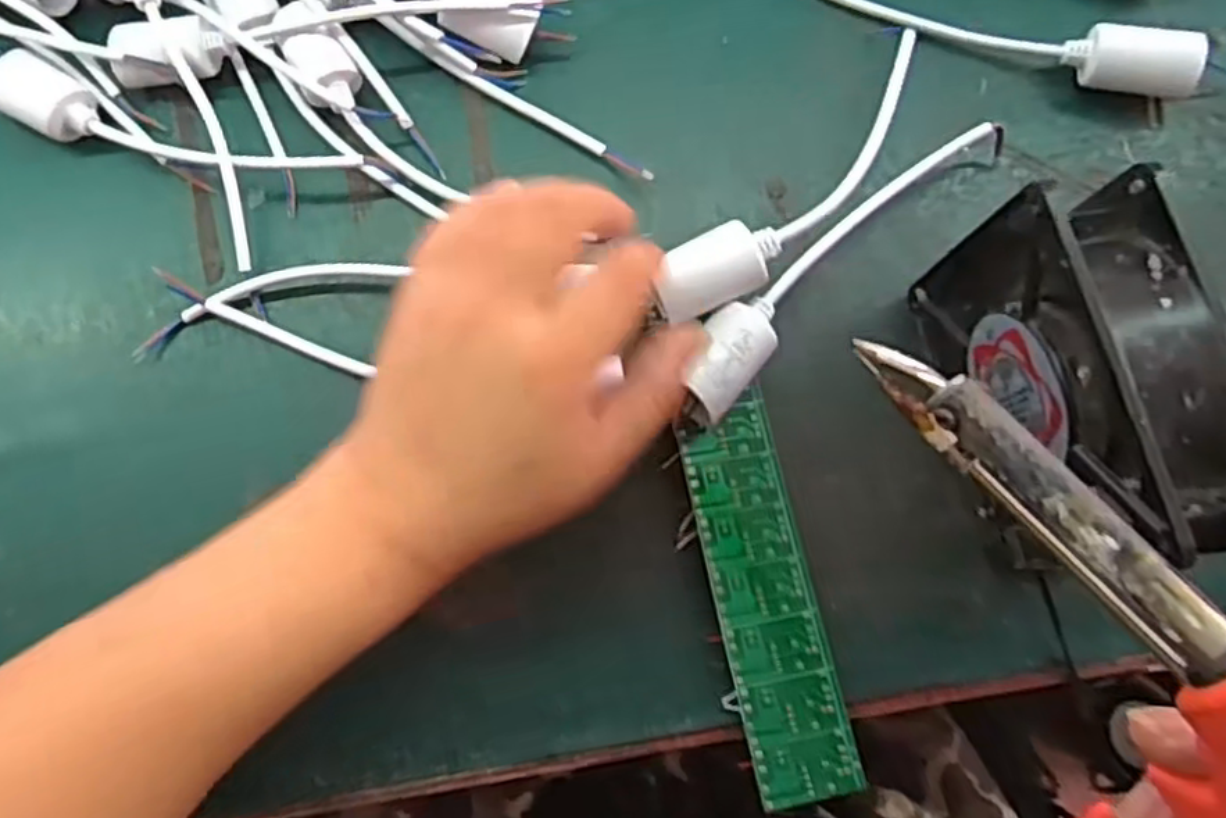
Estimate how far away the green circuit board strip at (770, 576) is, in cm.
34.2
